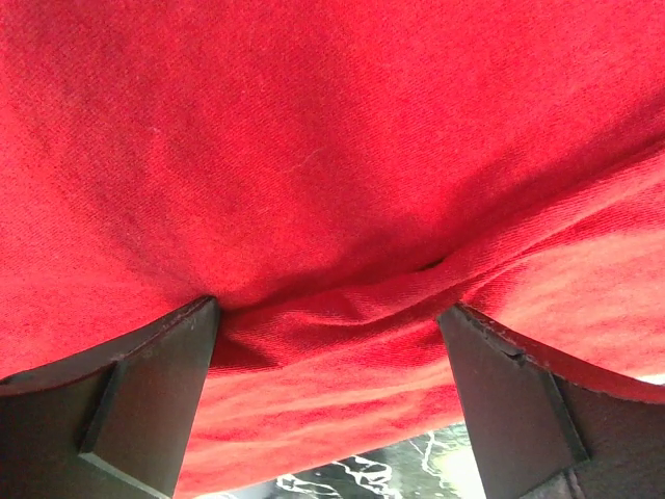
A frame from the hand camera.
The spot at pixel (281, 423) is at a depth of 17.5 cm.
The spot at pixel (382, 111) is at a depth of 9.8 cm.
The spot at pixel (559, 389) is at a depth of 7.3 cm.
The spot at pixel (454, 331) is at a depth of 13.2 cm.
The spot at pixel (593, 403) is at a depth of 6.2 cm.
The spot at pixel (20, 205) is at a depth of 10.3 cm.
